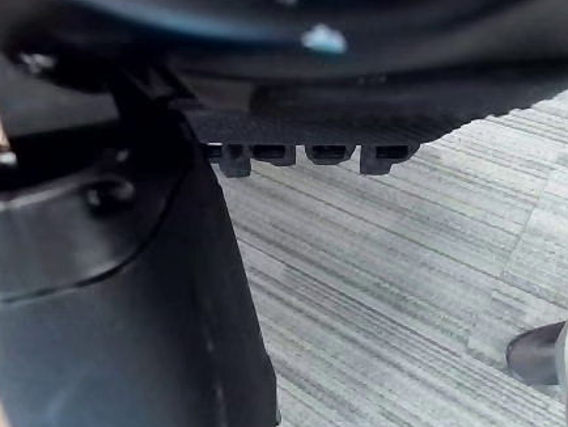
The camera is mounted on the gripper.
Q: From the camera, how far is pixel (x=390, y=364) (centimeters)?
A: 55 centimeters.
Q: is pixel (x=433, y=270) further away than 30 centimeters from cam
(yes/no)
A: Yes.
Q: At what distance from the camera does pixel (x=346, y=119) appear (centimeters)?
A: 7 centimeters.
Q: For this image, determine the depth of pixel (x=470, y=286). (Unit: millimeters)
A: 534 millimeters.
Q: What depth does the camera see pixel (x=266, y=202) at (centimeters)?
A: 67 centimeters.
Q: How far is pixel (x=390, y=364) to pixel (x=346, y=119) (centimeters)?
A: 56 centimeters.
